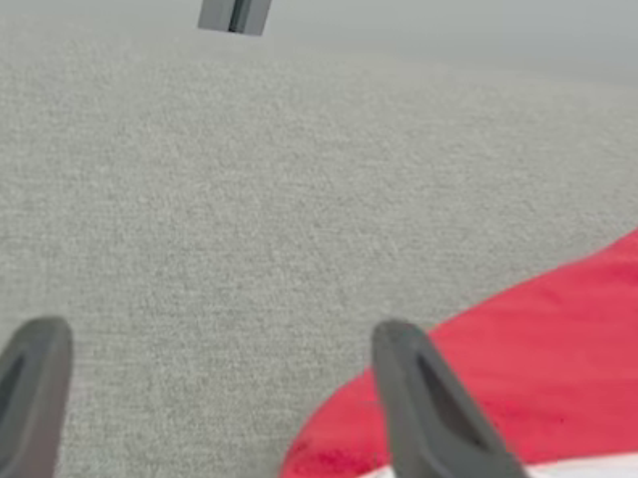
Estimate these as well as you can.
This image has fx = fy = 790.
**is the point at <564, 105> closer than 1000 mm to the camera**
yes

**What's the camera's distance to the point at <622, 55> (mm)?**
roughly 897 mm

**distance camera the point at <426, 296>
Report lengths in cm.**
roughly 27.7 cm

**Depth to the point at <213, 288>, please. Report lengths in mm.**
roughly 252 mm

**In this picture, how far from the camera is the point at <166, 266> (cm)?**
roughly 25.4 cm

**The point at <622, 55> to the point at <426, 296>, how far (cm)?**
roughly 71.9 cm

